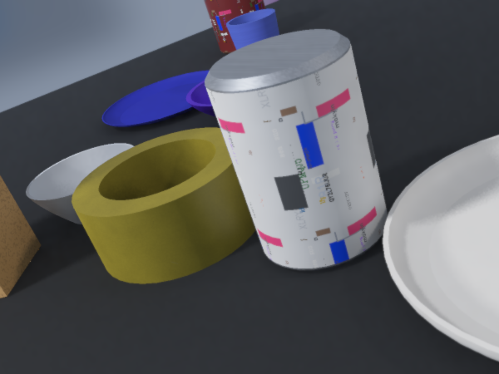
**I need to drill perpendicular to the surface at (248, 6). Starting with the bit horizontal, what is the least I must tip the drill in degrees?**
approx. 0°

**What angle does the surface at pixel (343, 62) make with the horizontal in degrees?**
approx. 90°

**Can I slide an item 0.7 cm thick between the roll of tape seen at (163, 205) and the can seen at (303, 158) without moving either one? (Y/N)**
Y

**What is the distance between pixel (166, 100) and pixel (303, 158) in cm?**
approx. 41.6 cm

